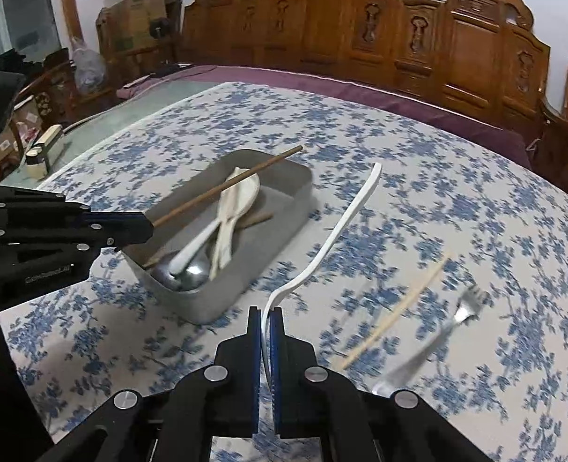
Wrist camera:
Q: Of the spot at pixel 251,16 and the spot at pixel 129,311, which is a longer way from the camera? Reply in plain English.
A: Of the spot at pixel 251,16 and the spot at pixel 129,311, the one with the larger depth is the spot at pixel 251,16.
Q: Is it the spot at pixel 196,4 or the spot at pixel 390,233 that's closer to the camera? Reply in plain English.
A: In the depth comparison of the spot at pixel 196,4 and the spot at pixel 390,233, the closer one is the spot at pixel 390,233.
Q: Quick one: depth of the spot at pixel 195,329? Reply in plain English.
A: Along the camera's viewing axis, the spot at pixel 195,329 is 0.244 meters out.
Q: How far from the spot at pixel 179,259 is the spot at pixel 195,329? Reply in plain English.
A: Between the spot at pixel 195,329 and the spot at pixel 179,259, the distance is 0.073 meters.
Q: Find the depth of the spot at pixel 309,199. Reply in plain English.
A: The image puts the spot at pixel 309,199 at a depth of 0.328 meters.
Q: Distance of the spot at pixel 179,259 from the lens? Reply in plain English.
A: The spot at pixel 179,259 lies at roughly 0.274 meters from the camera.
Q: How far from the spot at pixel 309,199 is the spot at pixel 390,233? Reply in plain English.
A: From the spot at pixel 390,233 to the spot at pixel 309,199 it is 0.104 meters.
